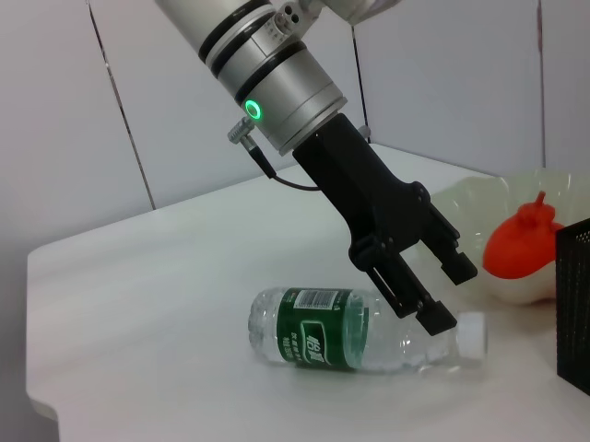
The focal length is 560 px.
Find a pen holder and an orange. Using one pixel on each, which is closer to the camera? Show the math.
Pen holder: at (576, 304), depth ≈ 35.1 cm
Orange: at (521, 249), depth ≈ 46.6 cm
Compare the depths: 35.1 < 46.6
Closer to the camera: pen holder
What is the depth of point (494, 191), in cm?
59.9
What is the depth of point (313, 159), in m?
0.34
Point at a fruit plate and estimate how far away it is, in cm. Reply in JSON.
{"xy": [479, 198], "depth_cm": 59.8}
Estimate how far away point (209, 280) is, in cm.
63.4
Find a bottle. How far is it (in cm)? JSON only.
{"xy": [341, 331], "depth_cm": 41.2}
